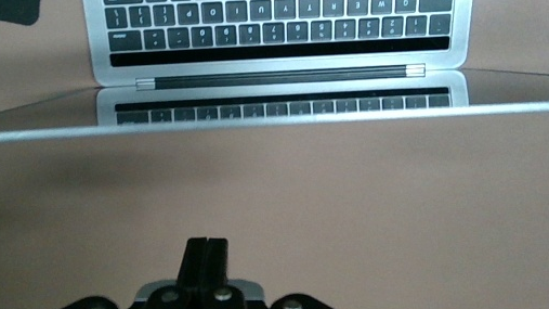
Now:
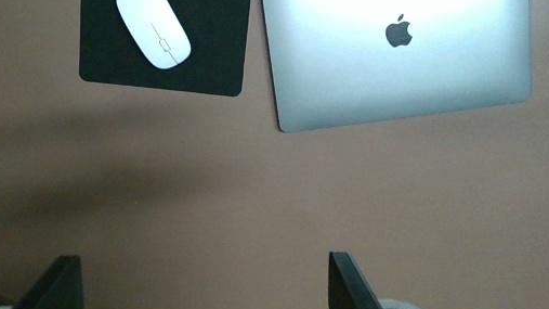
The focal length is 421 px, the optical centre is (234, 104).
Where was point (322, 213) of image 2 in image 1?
[161, 206]
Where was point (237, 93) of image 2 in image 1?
[33, 21]
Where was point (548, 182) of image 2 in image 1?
[473, 186]
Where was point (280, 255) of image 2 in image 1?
[103, 259]
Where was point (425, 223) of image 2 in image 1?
[303, 230]
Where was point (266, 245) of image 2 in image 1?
[83, 245]
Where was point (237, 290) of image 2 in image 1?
[44, 300]
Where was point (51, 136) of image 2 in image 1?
out of view
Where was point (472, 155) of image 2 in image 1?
[377, 142]
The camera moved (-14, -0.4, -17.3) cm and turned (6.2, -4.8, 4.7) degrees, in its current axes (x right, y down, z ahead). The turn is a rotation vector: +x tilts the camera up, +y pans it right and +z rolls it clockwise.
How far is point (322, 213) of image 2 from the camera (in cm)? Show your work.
Match in image 1: (161, 206)
Lens distortion: small
Without the rotation = (161, 206) rotated by (-6.2, 4.8, -4.7) degrees = (206, 259)
Disparity in x = 206 − 322 = -116 px
Pixels from centre = 206 − 234 = -28 px
Depth = (focal length × move right − pixels from centre × move ahead) / disparity = (421 × (-14) − (-28) × (-17.3)) / (-116) = (-5894 − 484.4) / (-116) = -6378.4 / (-116) = 55.0 cm
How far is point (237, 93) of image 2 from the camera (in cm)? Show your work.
Match in image 1: (33, 21)
Lens distortion: small
Without the rotation = (33, 21) rotated by (-6.2, 4.8, -4.7) degrees = (73, 84)
Disparity in x = 73 − 237 = -164 px
Pixels from centre = 73 − 234 = -161 px
Depth = (focal length × move right − pixels from centre × move ahead) / disparity = (421 × (-14) − (-161) × (-17.3)) / (-164) = (-5894 − 2785.3) / (-164) = -8679.3 / (-164) = 52.9 cm
